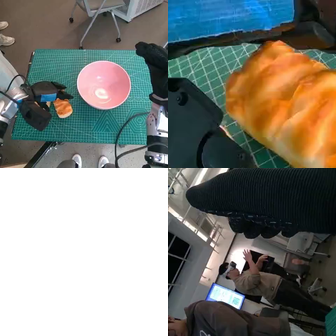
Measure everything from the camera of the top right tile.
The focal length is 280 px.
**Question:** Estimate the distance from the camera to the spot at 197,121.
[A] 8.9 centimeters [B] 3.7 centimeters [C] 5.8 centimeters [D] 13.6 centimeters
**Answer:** [A] 8.9 centimeters

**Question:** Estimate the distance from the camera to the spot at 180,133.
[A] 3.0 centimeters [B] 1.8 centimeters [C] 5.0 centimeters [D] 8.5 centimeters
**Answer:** [D] 8.5 centimeters

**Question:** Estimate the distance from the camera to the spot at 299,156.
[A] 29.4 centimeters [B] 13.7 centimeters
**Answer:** [B] 13.7 centimeters

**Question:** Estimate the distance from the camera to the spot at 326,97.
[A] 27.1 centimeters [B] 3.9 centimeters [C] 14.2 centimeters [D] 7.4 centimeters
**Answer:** [C] 14.2 centimeters

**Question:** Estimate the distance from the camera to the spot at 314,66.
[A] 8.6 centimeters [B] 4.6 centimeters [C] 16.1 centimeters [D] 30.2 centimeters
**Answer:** [C] 16.1 centimeters

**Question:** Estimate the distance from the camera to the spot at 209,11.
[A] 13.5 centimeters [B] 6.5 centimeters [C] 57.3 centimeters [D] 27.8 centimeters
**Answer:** [B] 6.5 centimeters

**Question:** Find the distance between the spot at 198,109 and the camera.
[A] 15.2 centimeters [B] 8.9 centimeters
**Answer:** [B] 8.9 centimeters

